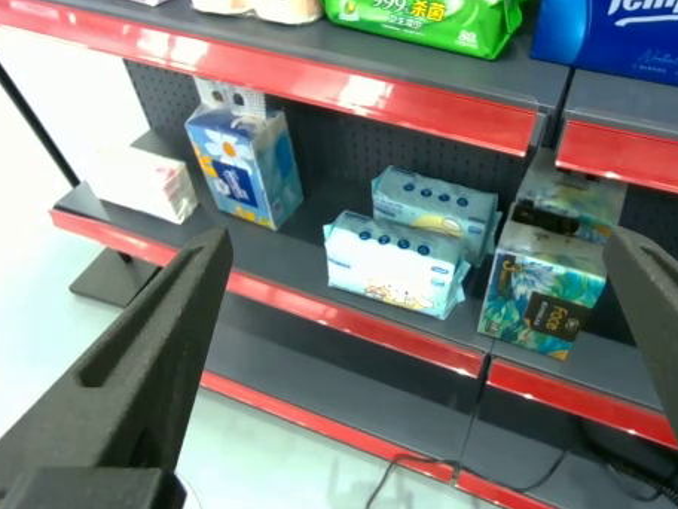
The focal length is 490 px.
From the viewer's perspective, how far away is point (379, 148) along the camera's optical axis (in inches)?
33.67

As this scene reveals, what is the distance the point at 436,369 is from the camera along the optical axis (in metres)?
1.054

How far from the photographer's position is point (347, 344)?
1116mm

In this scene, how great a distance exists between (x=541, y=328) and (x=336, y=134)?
0.485m

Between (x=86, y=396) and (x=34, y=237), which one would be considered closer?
(x=86, y=396)

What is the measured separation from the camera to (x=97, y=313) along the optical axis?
144.2cm

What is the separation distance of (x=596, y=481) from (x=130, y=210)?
1.018 metres

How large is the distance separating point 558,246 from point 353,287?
0.309 m

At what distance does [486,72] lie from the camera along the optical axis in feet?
1.425

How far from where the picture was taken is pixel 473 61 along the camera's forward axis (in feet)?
1.475

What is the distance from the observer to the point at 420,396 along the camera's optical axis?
1019mm

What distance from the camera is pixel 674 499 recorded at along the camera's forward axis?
0.837 meters

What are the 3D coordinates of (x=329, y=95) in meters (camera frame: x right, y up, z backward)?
(-0.007, 0.151, -0.468)

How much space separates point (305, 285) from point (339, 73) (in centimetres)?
39.1

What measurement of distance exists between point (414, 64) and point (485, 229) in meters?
0.349

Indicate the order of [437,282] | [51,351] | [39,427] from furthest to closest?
[51,351] → [437,282] → [39,427]

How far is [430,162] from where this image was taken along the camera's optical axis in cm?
82.9

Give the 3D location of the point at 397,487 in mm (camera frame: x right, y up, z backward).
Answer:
(126, -487, -1003)

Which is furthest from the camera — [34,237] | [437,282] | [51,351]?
[34,237]

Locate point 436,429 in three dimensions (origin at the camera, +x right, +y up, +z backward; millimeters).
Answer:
(201, -355, -969)

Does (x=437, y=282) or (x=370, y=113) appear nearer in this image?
(x=370, y=113)

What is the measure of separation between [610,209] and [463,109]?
30.7cm
